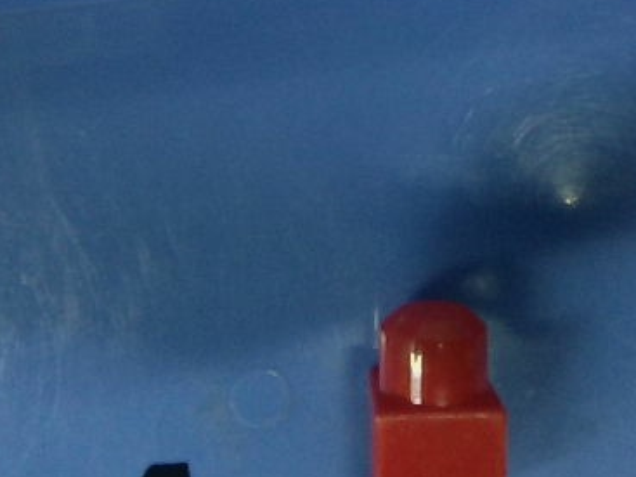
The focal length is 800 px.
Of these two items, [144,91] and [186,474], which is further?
[144,91]

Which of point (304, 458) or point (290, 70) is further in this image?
point (304, 458)

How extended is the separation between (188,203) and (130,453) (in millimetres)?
70

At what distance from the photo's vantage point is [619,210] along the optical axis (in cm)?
20.6

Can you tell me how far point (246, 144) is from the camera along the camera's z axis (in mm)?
205

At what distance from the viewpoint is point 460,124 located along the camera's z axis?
0.202 m

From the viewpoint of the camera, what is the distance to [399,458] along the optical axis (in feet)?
0.631

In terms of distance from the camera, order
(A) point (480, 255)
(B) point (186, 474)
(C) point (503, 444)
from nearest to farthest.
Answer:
(B) point (186, 474) < (C) point (503, 444) < (A) point (480, 255)

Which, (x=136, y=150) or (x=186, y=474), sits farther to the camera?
(x=136, y=150)

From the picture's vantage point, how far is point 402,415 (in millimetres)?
191

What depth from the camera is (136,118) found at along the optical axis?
20.4 centimetres

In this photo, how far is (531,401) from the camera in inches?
8.61

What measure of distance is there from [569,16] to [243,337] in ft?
0.389

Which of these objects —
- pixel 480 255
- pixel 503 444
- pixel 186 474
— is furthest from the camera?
pixel 480 255

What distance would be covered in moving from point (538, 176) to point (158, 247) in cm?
10.0

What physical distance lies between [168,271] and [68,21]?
0.067 m

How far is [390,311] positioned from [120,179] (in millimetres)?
78

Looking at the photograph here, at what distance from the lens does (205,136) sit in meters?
0.205

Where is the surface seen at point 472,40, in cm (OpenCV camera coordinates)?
(3.9, -5.0, 19.8)

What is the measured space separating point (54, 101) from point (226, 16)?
48mm

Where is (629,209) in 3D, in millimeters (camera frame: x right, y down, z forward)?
(82, -8, 206)

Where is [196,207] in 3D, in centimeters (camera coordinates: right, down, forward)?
(-3.1, -0.8, 20.9)

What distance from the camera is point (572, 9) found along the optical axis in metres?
0.195
